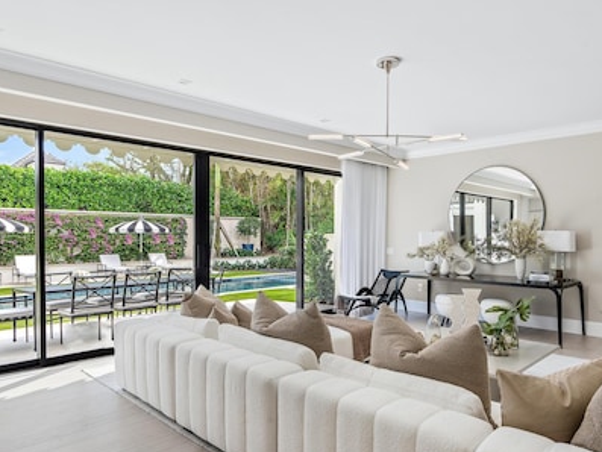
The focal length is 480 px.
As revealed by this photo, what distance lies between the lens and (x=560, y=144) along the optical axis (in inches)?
229

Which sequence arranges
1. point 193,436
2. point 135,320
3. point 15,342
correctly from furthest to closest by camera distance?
point 15,342 > point 135,320 > point 193,436

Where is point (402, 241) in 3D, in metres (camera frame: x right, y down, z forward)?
(1.65, 0.26, 7.61)

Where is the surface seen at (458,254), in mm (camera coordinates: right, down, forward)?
(2325, 414, 6880)

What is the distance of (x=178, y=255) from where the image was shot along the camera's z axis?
534 centimetres

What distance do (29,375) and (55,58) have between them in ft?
8.74

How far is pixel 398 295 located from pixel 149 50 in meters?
4.79

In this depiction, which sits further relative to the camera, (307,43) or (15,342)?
(15,342)

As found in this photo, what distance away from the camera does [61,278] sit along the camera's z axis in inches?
184

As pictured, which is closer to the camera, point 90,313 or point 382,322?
point 382,322

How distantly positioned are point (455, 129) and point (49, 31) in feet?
14.7

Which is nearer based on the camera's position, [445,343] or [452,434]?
[452,434]

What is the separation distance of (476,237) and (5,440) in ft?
19.0

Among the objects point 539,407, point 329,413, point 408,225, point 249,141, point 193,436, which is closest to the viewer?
point 539,407

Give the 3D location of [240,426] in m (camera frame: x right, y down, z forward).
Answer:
(-0.31, 1.04, 2.45)

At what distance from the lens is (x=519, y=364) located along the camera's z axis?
3.79 meters

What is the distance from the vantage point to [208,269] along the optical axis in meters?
5.52

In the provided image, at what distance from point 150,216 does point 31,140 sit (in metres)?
1.28

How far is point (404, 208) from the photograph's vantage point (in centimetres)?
758

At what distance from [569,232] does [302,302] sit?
11.6 feet

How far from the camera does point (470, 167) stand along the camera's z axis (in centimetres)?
673

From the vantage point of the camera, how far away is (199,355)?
277cm

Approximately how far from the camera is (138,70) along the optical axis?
4.10 meters
